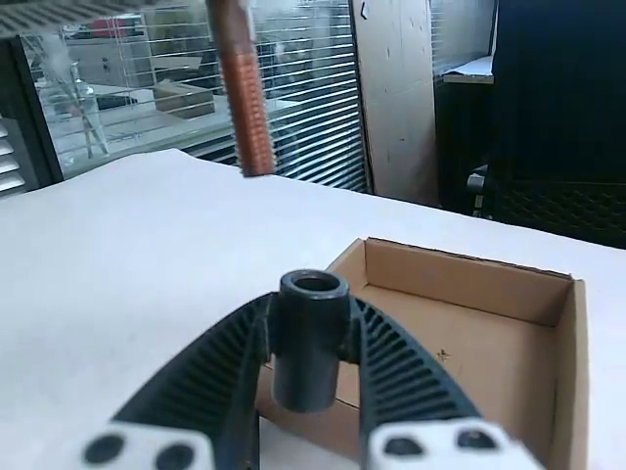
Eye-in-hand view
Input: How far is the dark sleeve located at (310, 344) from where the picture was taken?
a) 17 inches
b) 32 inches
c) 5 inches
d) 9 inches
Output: c
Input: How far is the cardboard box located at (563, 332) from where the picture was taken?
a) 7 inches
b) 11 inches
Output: b
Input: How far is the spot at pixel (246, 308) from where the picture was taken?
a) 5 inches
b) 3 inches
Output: a
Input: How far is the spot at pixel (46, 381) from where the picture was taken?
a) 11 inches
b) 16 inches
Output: a
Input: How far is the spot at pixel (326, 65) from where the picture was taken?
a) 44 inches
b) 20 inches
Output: a
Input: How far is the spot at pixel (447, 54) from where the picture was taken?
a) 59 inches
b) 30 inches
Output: a
